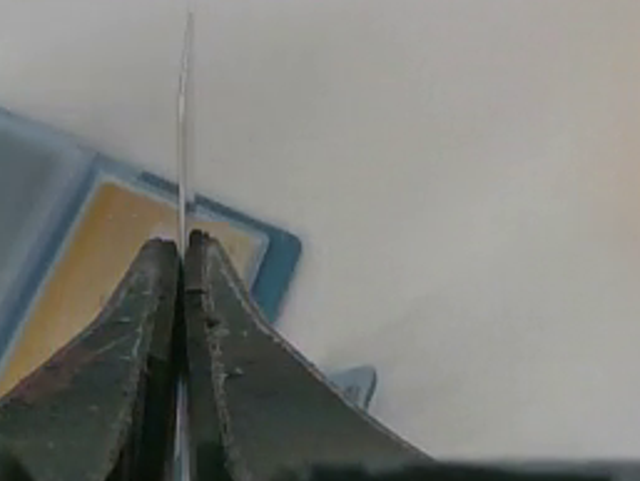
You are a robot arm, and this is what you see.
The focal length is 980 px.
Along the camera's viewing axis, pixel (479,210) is 339 mm out.
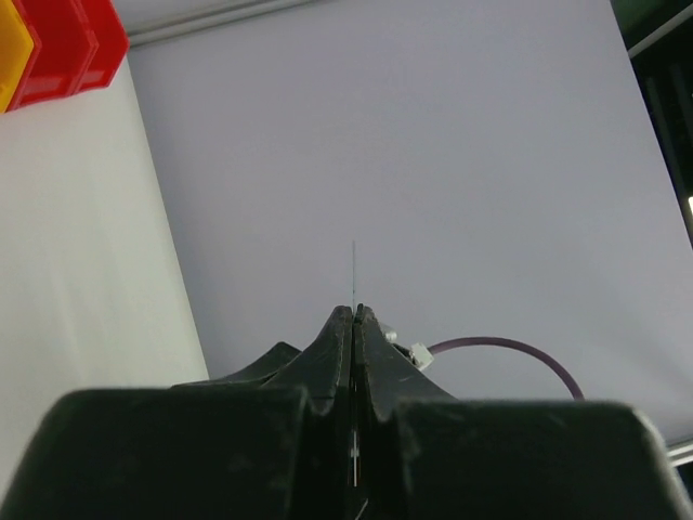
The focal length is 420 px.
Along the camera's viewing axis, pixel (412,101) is 799 mm out.
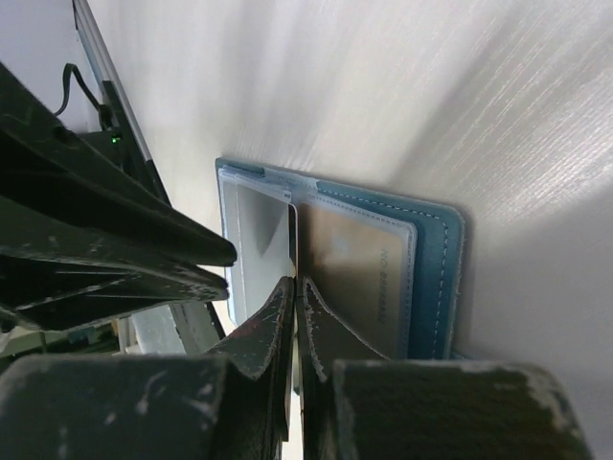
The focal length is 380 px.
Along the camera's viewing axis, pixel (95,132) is 397 mm out.
